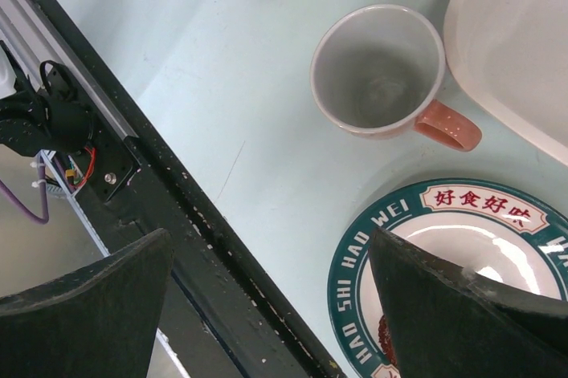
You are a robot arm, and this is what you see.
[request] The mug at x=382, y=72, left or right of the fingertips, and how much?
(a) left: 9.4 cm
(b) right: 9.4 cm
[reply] b
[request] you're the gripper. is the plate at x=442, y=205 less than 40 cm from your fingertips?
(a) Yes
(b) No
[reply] a
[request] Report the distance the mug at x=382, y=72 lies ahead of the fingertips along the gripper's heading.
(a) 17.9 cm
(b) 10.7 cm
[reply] a
